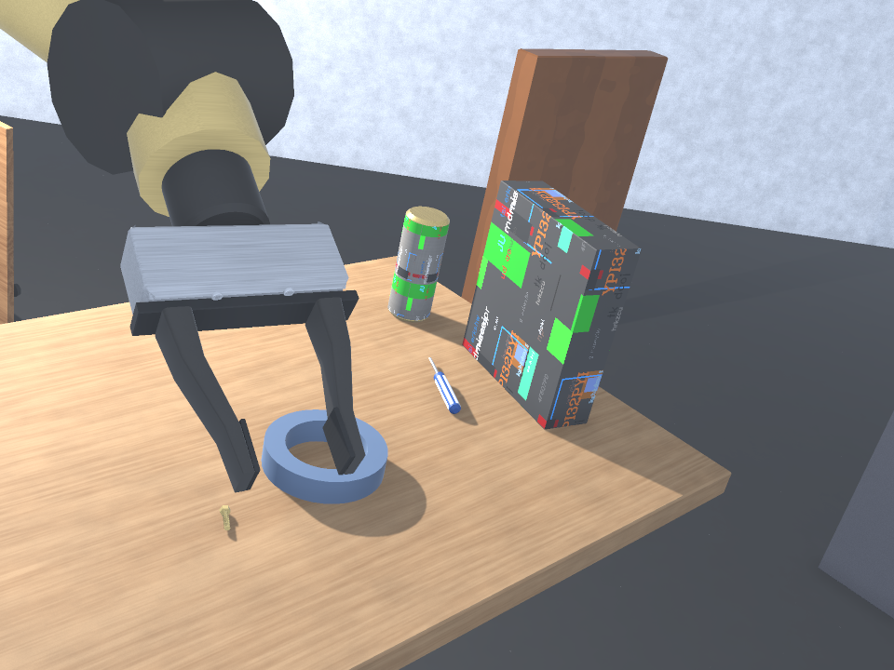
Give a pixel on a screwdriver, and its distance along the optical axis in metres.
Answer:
(446,391), 1.047 metres

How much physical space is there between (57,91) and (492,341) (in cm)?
67.2

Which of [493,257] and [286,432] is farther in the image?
[493,257]

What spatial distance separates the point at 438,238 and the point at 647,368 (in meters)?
2.01

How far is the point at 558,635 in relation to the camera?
193.7 centimetres

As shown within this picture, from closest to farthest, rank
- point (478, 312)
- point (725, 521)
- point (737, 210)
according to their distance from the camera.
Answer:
point (478, 312) < point (725, 521) < point (737, 210)

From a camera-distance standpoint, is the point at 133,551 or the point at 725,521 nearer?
the point at 133,551

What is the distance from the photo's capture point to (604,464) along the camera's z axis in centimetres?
100.5

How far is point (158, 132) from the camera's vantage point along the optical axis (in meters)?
0.47

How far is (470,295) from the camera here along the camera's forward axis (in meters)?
2.83

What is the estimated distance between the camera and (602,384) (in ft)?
9.49

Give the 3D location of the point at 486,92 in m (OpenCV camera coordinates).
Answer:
(0.164, -1.007, 4.079)

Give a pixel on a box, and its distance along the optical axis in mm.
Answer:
[548, 301], 1017 mm

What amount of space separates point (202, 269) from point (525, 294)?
64.4cm

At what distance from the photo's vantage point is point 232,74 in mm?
501

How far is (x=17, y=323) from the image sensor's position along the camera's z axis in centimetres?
102.0

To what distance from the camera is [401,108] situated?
406.5cm

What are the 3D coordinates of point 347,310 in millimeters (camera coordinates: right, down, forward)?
(-48, -12, 475)

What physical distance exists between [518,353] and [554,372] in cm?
6.7
